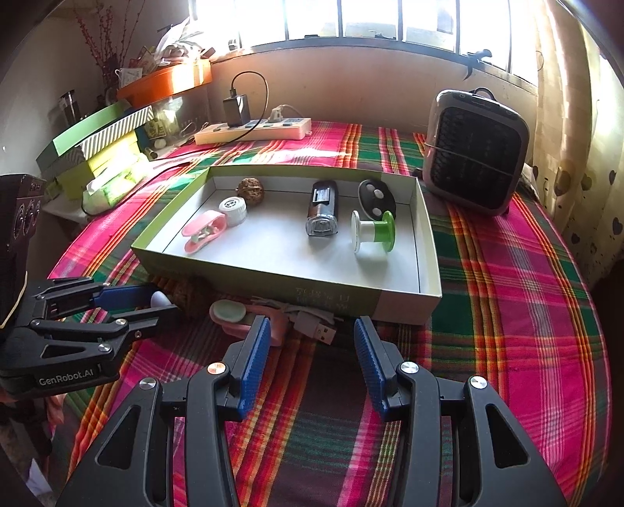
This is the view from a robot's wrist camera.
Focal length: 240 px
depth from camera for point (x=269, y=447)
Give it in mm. 103 millimetres.
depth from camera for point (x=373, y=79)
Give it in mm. 428 millimetres.
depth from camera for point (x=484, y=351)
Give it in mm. 128 millimetres.
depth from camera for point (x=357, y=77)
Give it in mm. 436 millimetres.
